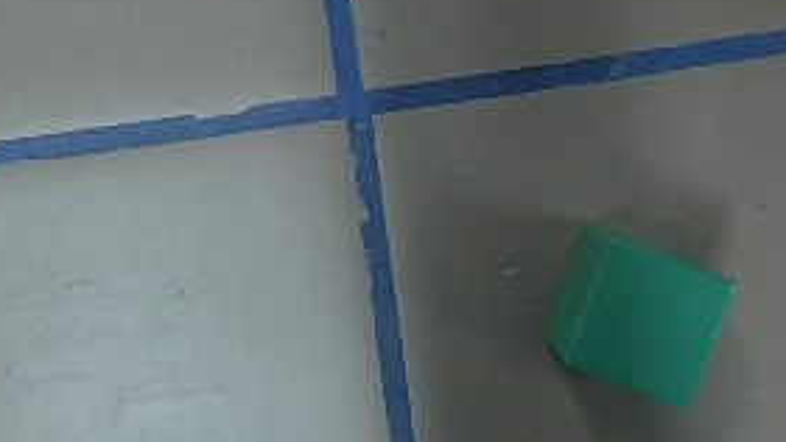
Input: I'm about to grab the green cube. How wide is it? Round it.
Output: 6cm
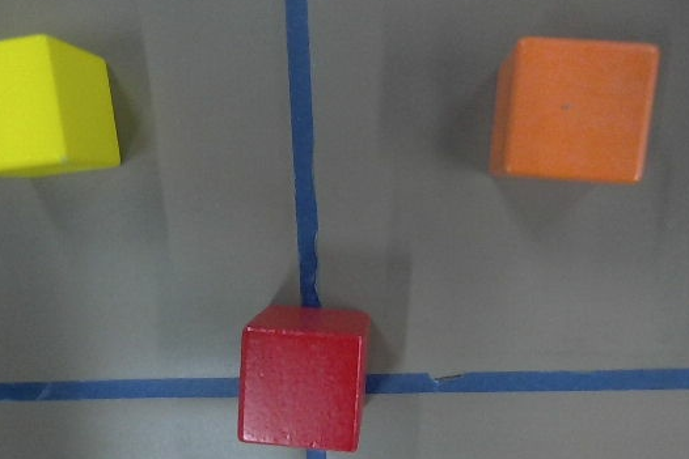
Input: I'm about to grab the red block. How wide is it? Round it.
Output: 5cm
